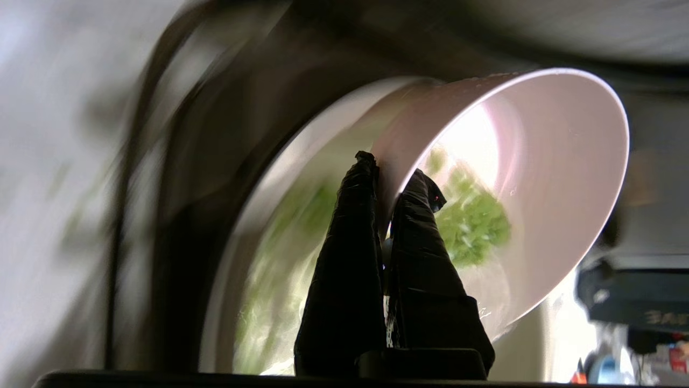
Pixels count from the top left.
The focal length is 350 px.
As the crow flies, the pale pink bowl @ <543, 178> to pixel <567, 122> is 4 centimeters.
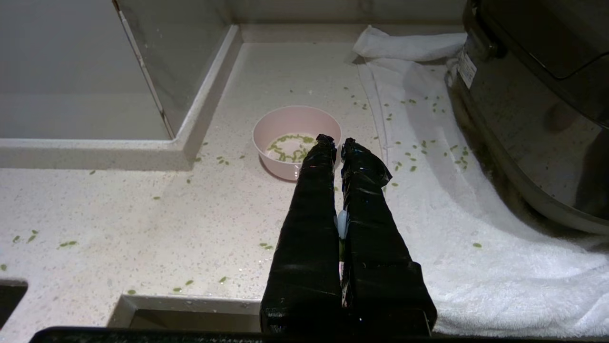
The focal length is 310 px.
As the crow flies, pixel <488, 282> to pixel <491, 62> is 25 centimeters.
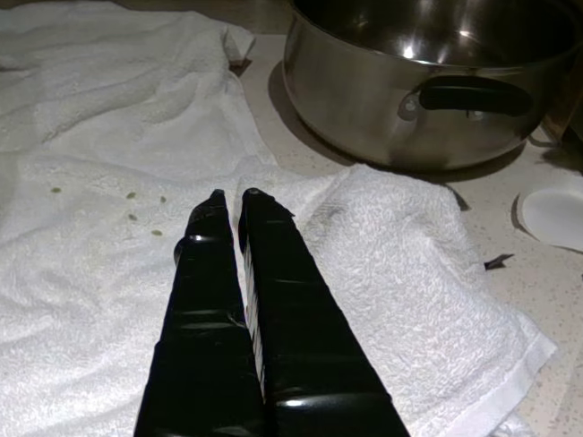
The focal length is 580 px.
As the crow flies, the white towel @ <89, 269> to pixel <378, 45> is 39 centimeters.
